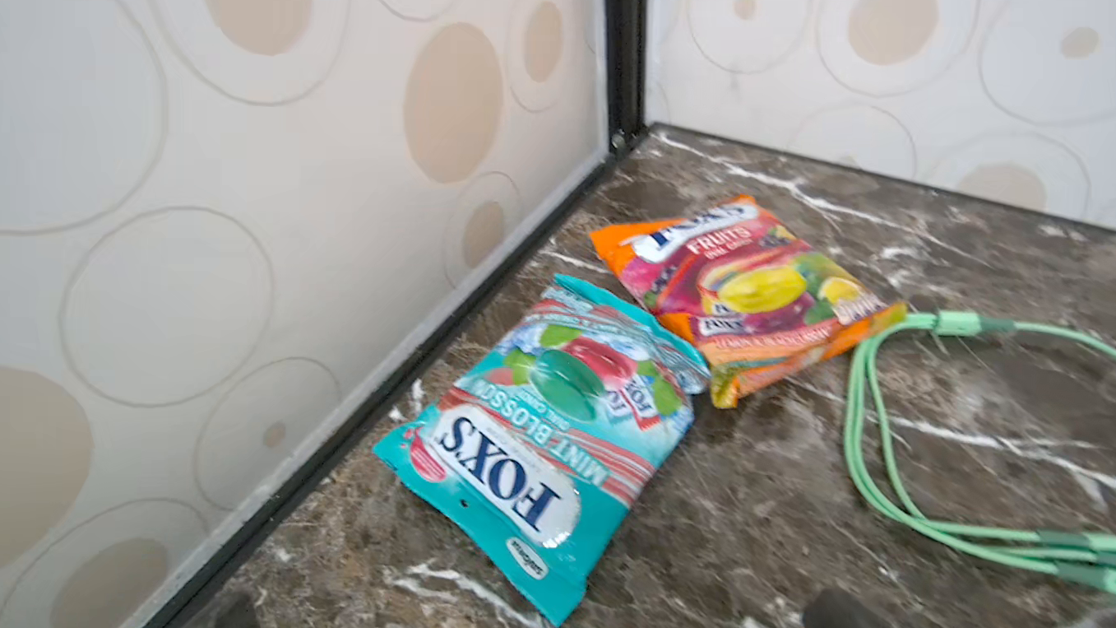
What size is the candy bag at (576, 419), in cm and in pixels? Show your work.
Physical size ~ 16.0 cm
Edge pixels: (469, 534), (662, 329)
Size in pixels = sqrt((662 - 469)**2 + (534 - 329)**2) = 282 px
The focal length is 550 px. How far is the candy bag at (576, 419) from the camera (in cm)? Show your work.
Depth = focal length * physical size / size in pixels = 550 * 16.0 / 282 = 31.2 cm
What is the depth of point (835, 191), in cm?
44.1
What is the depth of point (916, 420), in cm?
30.2
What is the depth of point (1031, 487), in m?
0.272
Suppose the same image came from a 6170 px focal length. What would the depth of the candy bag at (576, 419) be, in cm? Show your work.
Depth = focal length * physical size / size in pixels = 6170 * 16.0 / 282 = 350.1 cm
